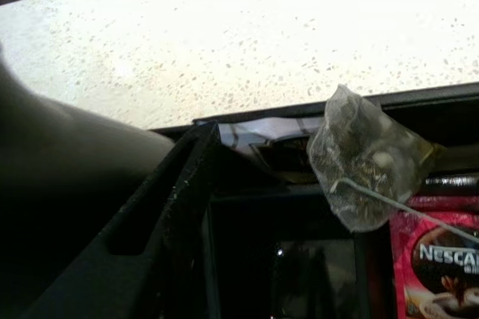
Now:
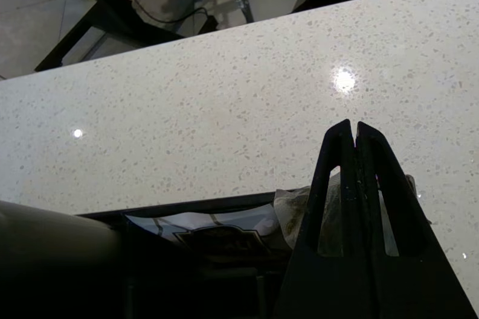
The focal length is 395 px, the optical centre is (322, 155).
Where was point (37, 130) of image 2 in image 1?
[89, 44]
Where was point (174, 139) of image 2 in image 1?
[235, 51]
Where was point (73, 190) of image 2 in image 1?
[130, 107]
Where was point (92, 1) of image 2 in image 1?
out of view
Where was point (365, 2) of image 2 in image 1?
out of view
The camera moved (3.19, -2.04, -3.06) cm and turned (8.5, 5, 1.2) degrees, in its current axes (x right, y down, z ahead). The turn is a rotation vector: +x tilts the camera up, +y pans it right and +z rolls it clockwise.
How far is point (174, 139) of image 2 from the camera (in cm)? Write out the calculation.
Match in image 1: (235, 51)
Lens distortion: small
Corrected for the turn = (235, 51) rotated by (-8.5, -5, -1.2) degrees = (199, 112)
Shift in y = 112 − 139 = -27 px
Pixels from centre = 112 − 155 = -43 px
Depth = (focal length × move down − pixels from centre × move ahead) / shift = (395 × (-2.04) − (-43) × (-3.06)) / (-27) = (-805.8 − 131.58) / (-27) = -937.38 / (-27) = 34.7 cm
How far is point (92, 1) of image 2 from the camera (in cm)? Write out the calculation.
Match in image 1: out of view, so can't triangulate
Estimated depth ≈ 160.7 cm
